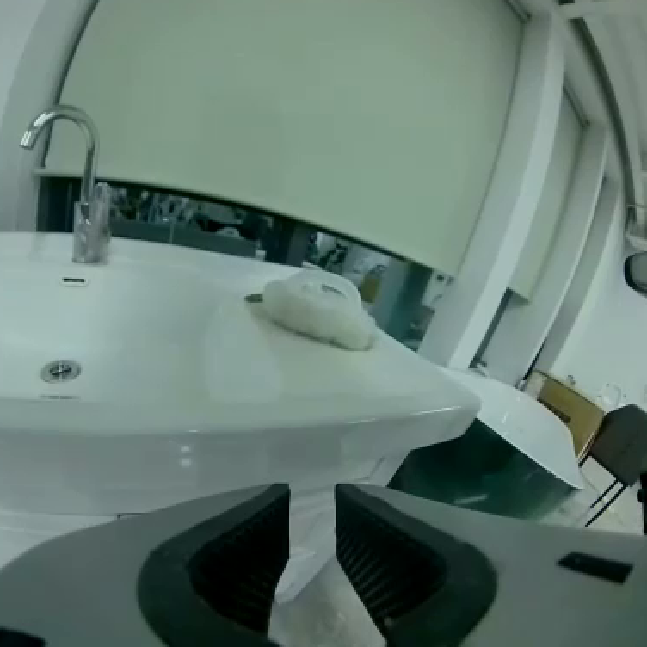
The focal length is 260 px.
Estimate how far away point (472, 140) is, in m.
0.754
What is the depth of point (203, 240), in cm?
110.5
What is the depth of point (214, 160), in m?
0.540
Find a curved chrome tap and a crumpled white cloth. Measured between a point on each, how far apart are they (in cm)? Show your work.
Curved chrome tap: at (85, 229), depth: about 32.5 cm
Crumpled white cloth: at (317, 308), depth: about 34.8 cm
Gap in the image plane: about 40.7 cm
Depth gap = 34.8 - 32.5 = 2.3 cm
Straight-line distance = sqrt(gap in the image plane^2 + depth gap^2) = sqrt(40.7^2 + 2.3^2) = 40.8 cm
